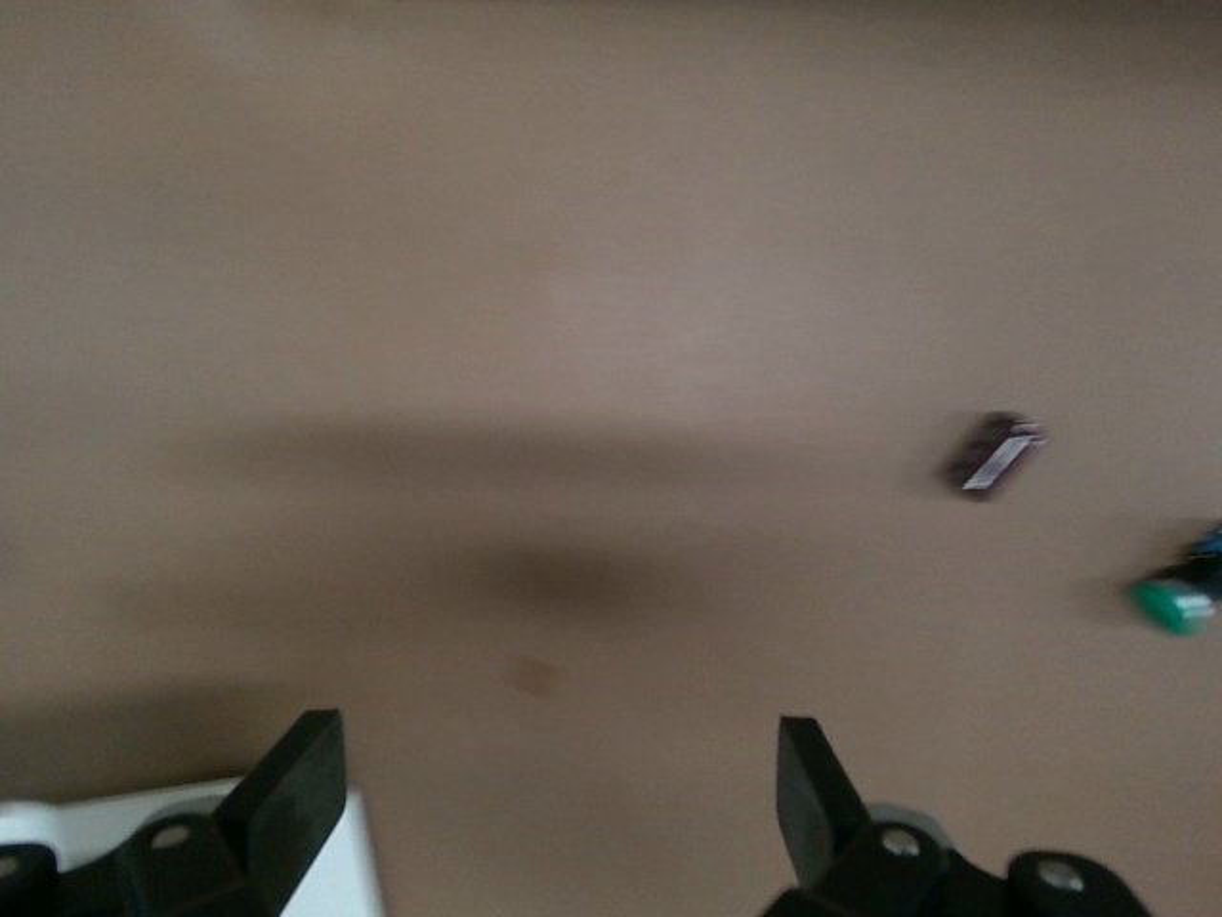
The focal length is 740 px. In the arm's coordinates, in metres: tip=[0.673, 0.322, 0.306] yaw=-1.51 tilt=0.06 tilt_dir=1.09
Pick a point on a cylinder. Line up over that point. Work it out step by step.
Cylinder: pixel (993, 453)
Spot straight below the gripper: (621, 515)
Error right in the image ≈ 0.222 m
Error up in the image ≈ 0.040 m
Image right, in the arm's axes = (cos(yaw), sin(yaw)) = (cos(-1.51), sin(-1.51)) = (0.061, -0.998)
Image up, in the arm's axes = (-sin(yaw), cos(yaw)) = (0.998, 0.061)
Move = error right · image right + error up · image up = 0.222 · (0.061, -0.998) + 0.040 · (0.998, 0.061) = (0.053, -0.219) m
New position = tip + move = (0.673, 0.322) + (0.053, -0.219) = (0.726, 0.103) m
Length of the move = √(0.053² + (-0.219)²) = 0.225 m
Already lined up (within 0.02 m)? 0.225 ≥ 0.02, so no
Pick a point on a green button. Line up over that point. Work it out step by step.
Green button: pixel (1167, 600)
Spot straight below the gripper: (621, 515)
Error right in the image ≈ 0.329 m
Error up in the image ≈ -0.049 m
Image right, in the arm's axes = (cos(yaw), sin(yaw)) = (cos(-1.51), sin(-1.51)) = (0.061, -0.998)
Image up, in the arm's axes = (-sin(yaw), cos(yaw)) = (0.998, 0.061)
Move = error right · image right + error up · image up = 0.329 · (0.061, -0.998) + (-0.049) · (0.998, 0.061) = (-0.029, -0.331) m
New position = tip + move = (0.673, 0.322) + (-0.029, -0.331) = (0.644, -0.009) m
Length of the move = √((-0.029)² + (-0.331)²) = 0.332 m
Already lined up (within 0.02 m)? 0.332 ≥ 0.02, so no
